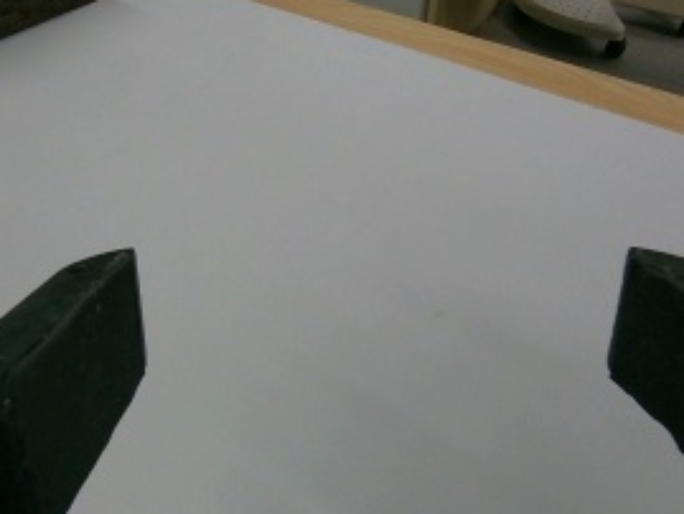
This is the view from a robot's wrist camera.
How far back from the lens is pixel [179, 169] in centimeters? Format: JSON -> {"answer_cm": 31.6}
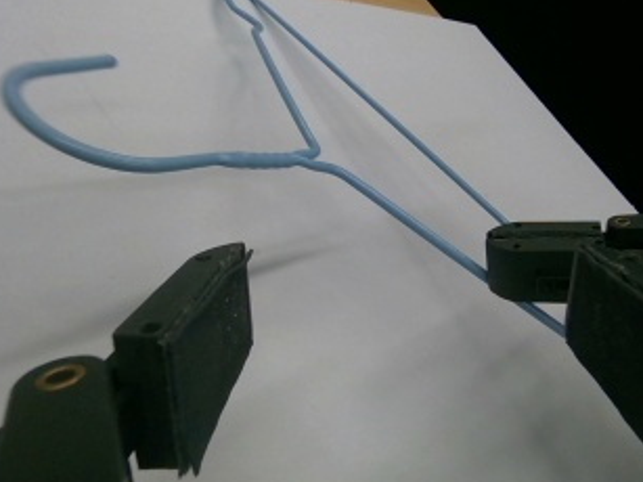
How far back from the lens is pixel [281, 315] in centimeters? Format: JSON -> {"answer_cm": 19.7}
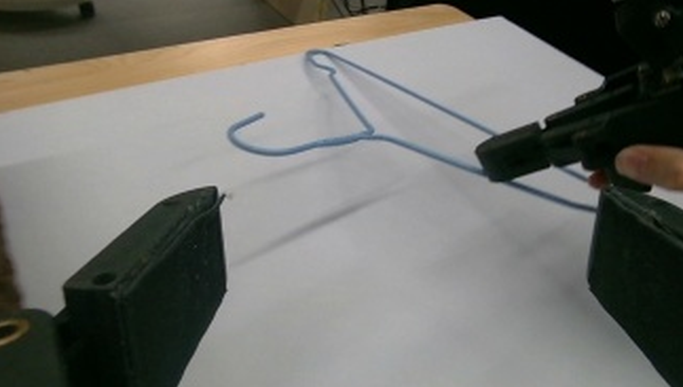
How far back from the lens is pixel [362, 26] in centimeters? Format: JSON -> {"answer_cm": 59.7}
